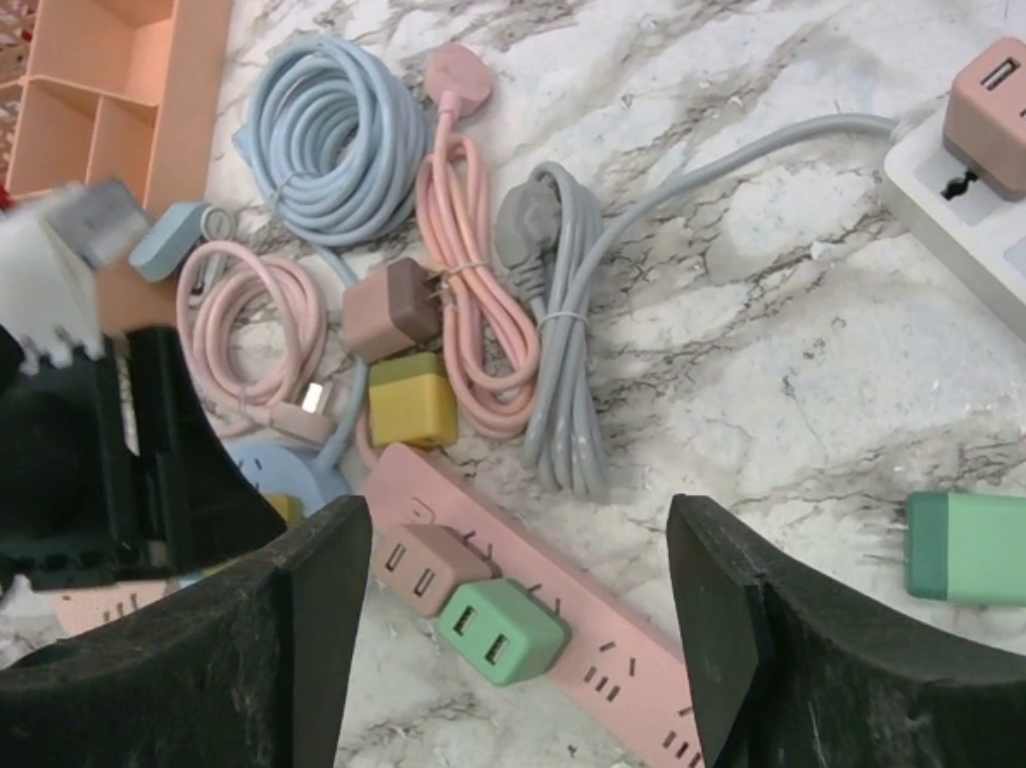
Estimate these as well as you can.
Seen from the camera, in which direction would pushing the green adapter seen at (973, 539) sideways first bring it nearer to the green plug seen at (501, 629): left or right?
Answer:
left
If your gaze crosses the photo side to side and lands on the brown adapter seen at (389, 302) later than the pink power strip seen at (617, 672), which edge is it heading toward, right or left?
Answer:
left
Printing this photo line by line beginning at the top, would the pink power strip seen at (617, 672) start printing earlier than the brown adapter seen at (389, 302)?
Answer:
no
Told to pick the object farther right in the photo, which should the robot choose: the pink power strip seen at (617, 672) or the green adapter seen at (973, 539)?
Answer:
the green adapter
If a gradient fades the image to black at its top edge, which of the green plug seen at (501, 629) or the brown adapter seen at (389, 302) would be dimmed more?
Answer:
the brown adapter
